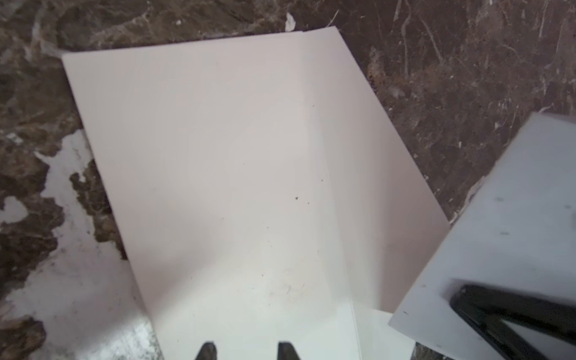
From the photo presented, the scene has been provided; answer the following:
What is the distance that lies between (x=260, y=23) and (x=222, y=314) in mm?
130

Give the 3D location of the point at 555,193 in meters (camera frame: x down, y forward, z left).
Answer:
(0.004, 0.099, -0.079)

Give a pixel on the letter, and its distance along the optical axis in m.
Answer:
(553, 225), 0.105 m

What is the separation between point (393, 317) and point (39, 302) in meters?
0.170

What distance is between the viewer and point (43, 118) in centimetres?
8.5

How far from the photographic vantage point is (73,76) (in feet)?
0.294

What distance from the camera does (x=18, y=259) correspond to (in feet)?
0.267

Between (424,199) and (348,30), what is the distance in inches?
4.98

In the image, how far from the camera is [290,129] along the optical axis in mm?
148

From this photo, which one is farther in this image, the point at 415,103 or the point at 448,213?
the point at 448,213

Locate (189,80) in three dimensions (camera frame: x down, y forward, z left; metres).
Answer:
(-0.039, 0.116, 0.042)

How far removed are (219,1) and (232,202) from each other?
0.082 m

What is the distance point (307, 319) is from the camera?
0.526 feet

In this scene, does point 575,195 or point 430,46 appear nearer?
point 575,195

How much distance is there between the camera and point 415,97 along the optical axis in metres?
0.214

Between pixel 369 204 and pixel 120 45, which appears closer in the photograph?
pixel 120 45

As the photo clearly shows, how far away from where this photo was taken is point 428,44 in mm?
220

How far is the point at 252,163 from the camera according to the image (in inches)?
5.34
